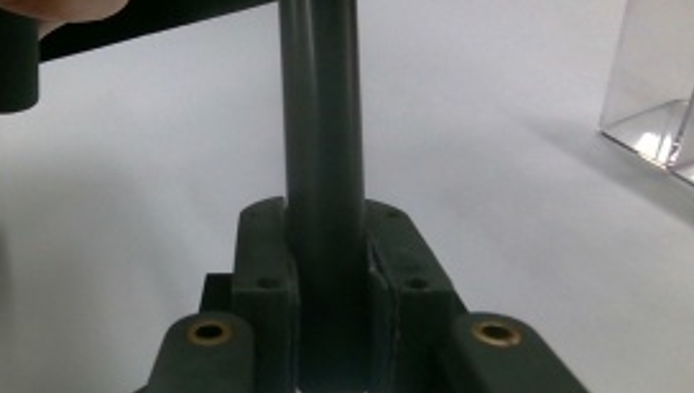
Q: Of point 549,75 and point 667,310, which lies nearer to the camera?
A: From the camera's viewpoint, the closer of point 549,75 and point 667,310 is point 667,310.
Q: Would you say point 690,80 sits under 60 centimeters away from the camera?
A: yes
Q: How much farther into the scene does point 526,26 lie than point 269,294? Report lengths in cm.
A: The camera's distance to point 526,26 is greater than its distance to point 269,294 by 33.1 centimeters.
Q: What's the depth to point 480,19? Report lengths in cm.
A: The camera is separated from point 480,19 by 42.0 centimeters.
